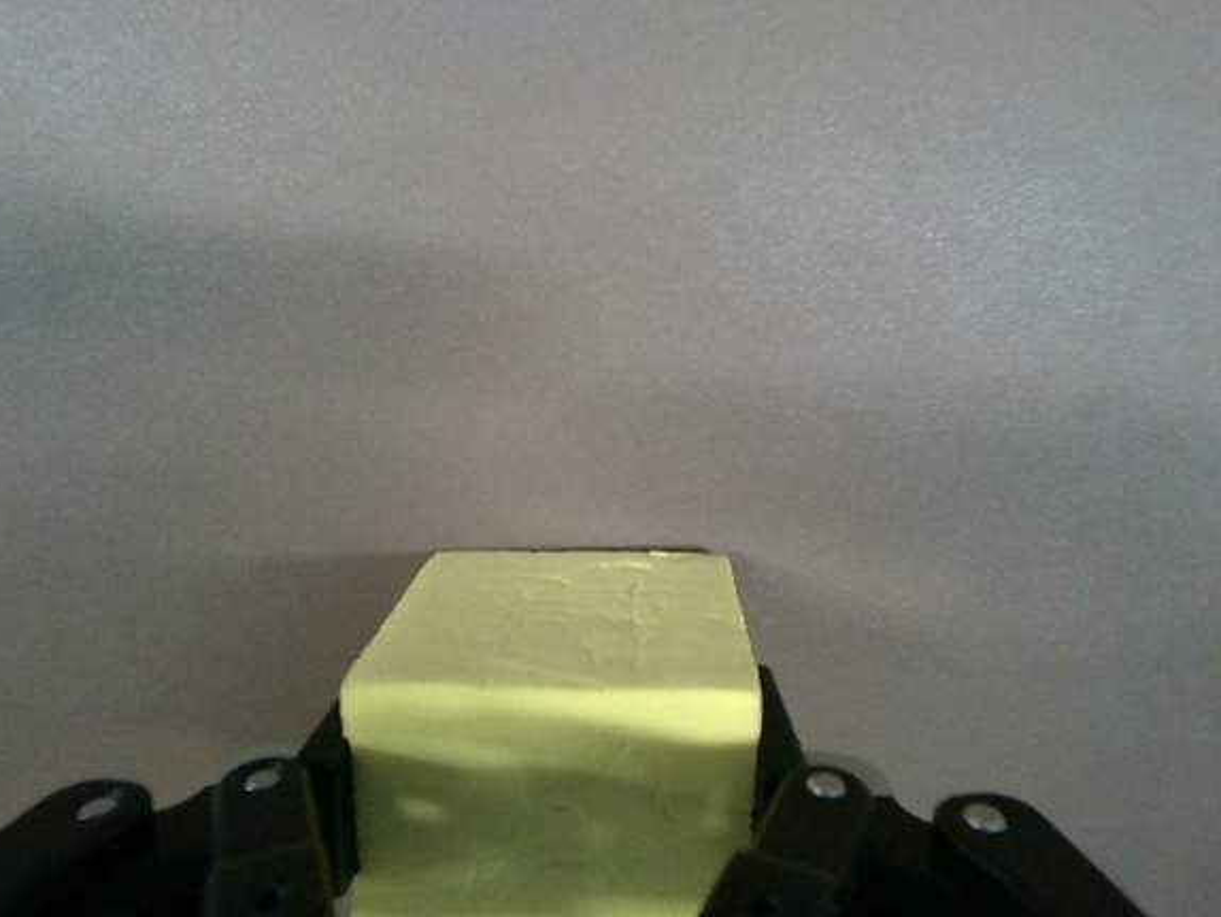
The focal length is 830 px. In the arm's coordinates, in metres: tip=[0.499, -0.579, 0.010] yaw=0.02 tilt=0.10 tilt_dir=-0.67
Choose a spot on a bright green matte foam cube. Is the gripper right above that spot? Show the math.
Bright green matte foam cube: at (554, 705)
Going straight down, the gripper lands at: (567, 727)
Gap right in the image ≈ -0.002 m
Gap up in the image ≈ 0.027 m
Image right, in the arm's axes = (cos(yaw), sin(yaw)) = (cos(0.02), sin(0.02)) = (1.000, 0.020)
Image up, in the arm's axes = (-sin(yaw), cos(yaw)) = (-0.020, 1.000)
Move = gap right × image right + gap up × image up = -0.002 × (1.000, 0.020) + 0.027 × (-0.020, 1.000) = (-0.003, 0.027) m
Goal = tip + move = (0.499, -0.579) + (-0.003, 0.027) = (0.496, -0.552) m
Length of the move = √((-0.003)² + 0.027²) = 0.027 m
Lined up (within 0.02 m)? 0.027 ≥ 0.02, so no
